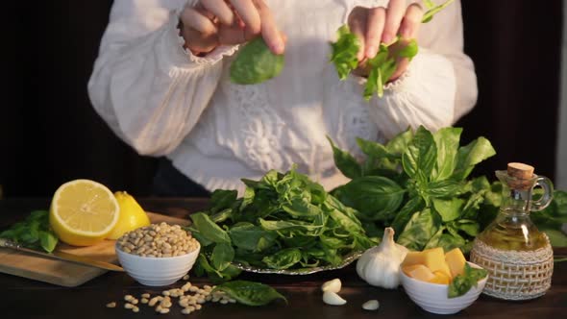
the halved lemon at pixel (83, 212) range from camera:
1.3 meters
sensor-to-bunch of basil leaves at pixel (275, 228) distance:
1.2 meters
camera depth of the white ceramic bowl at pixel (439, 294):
1.2 meters
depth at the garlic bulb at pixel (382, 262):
1.2 meters
